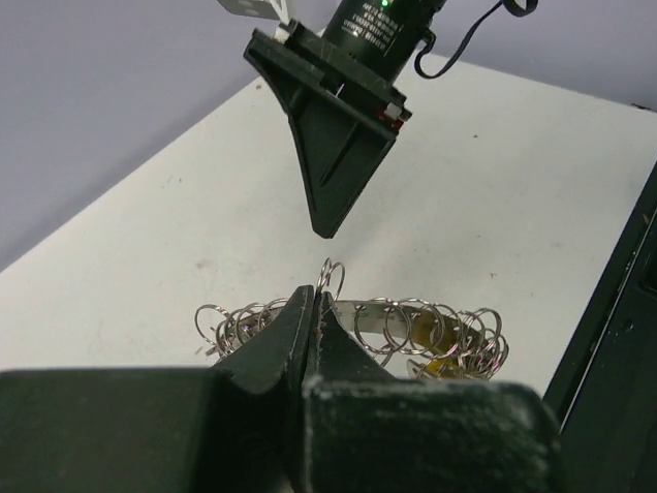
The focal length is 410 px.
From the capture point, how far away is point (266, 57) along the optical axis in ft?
0.808

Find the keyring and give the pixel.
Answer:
(412, 322)

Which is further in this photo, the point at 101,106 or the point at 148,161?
the point at 148,161

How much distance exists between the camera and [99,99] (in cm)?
62.8

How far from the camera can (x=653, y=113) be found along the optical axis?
64.6 cm

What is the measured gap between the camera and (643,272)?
48.4cm

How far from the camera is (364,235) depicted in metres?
0.565

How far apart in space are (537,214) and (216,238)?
45.3cm

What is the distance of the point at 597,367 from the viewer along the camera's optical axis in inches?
16.86

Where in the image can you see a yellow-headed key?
(438, 347)

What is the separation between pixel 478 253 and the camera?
527 mm

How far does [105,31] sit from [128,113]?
12.4 centimetres

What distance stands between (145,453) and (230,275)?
0.536 metres

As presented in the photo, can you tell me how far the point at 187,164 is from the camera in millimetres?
698

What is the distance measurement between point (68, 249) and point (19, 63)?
0.259m

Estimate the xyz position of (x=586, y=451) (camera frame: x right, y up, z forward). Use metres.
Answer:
(0.248, -0.196, 0.383)

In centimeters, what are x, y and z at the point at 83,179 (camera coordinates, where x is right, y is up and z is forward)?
(-40.4, 11.1, 66.4)

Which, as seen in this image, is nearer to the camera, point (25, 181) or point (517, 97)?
point (25, 181)

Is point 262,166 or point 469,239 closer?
point 469,239
